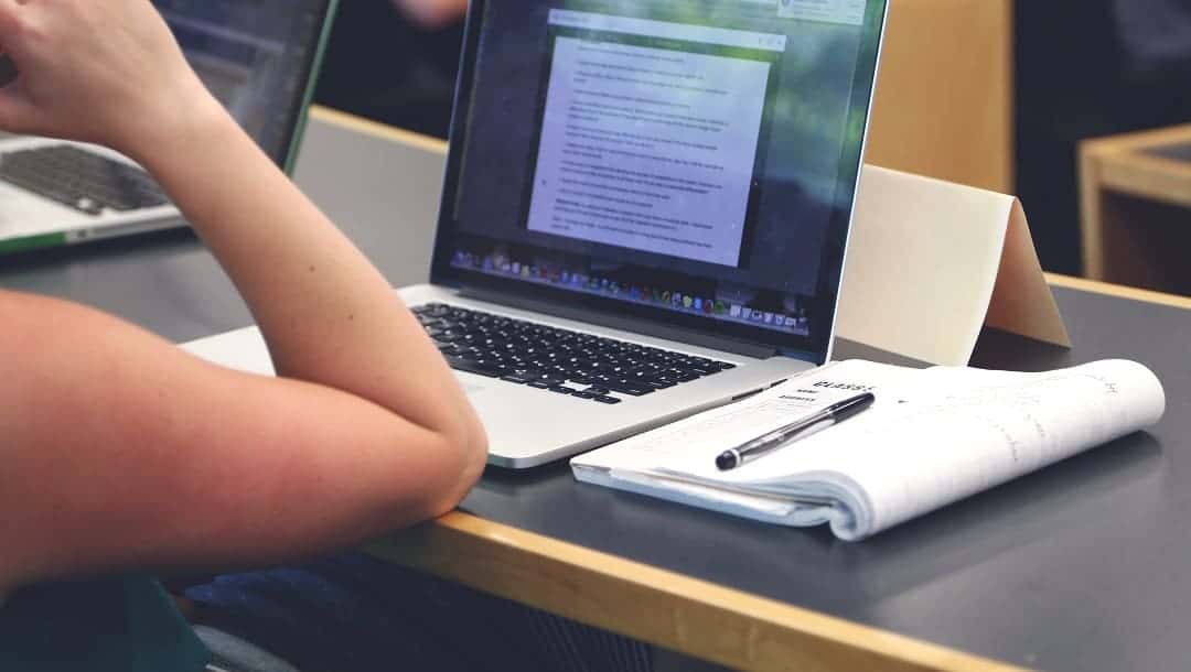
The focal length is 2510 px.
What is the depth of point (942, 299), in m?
1.869
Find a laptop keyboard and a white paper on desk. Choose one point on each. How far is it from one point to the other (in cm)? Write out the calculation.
Laptop keyboard: pixel (556, 356), depth: about 184.7 cm
White paper on desk: pixel (887, 442), depth: about 152.2 cm
Gap across the image: about 21.1 cm
Depth gap = 184.7 - 152.2 = 32.5 cm
Distance = sqrt(gap across the image^2 + depth gap^2) = sqrt(21.1^2 + 32.5^2) = 38.7 cm
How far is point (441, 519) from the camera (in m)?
1.528
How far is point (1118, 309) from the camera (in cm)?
204.4
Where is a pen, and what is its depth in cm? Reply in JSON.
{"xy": [792, 432], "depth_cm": 159.1}
